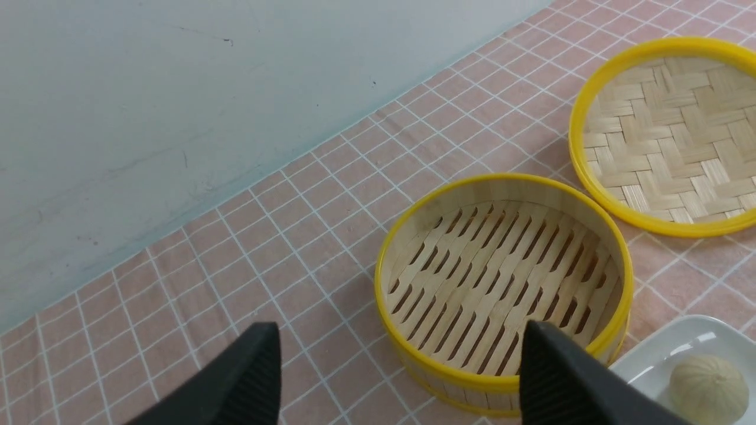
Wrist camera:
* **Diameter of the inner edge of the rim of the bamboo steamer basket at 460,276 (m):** 0.213
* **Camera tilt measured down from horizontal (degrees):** 47
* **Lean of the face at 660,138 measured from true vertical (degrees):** 68
